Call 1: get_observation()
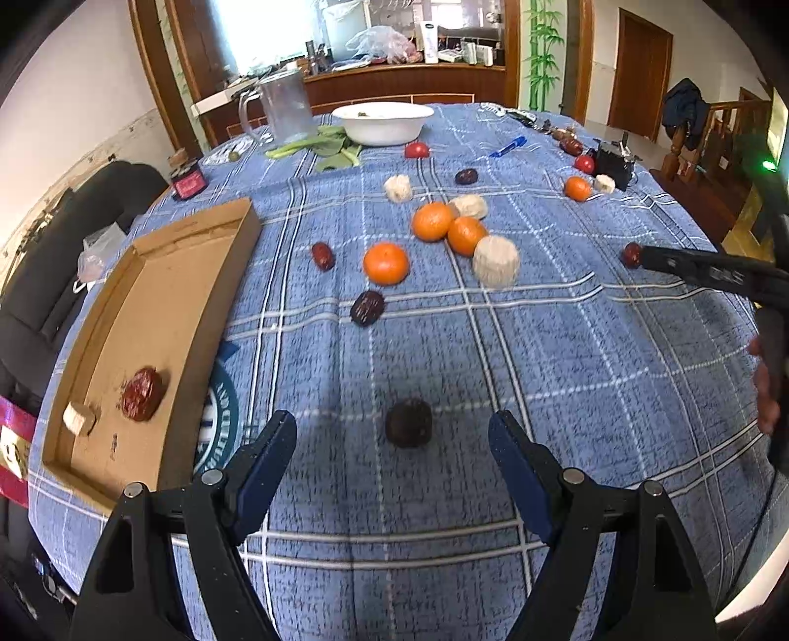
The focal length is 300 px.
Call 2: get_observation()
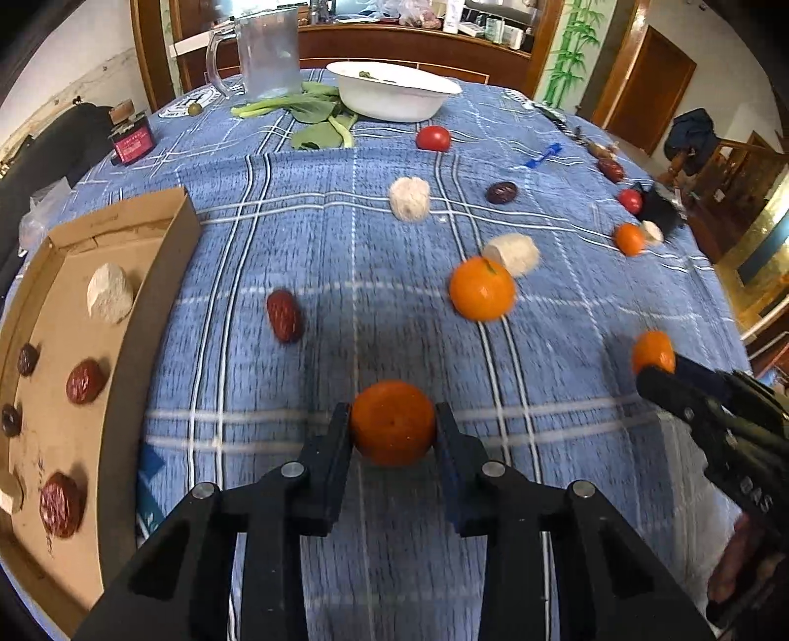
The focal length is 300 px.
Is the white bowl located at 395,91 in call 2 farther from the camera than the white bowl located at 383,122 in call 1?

No

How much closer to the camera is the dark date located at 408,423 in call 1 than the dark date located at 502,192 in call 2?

0.066 m

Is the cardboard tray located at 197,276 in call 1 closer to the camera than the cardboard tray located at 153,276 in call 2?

No

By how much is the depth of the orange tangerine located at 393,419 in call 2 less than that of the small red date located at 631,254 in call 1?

0.108 m

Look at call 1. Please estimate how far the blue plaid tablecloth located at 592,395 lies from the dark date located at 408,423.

0.117 m

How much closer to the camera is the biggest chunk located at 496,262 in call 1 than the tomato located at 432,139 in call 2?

0.041 m

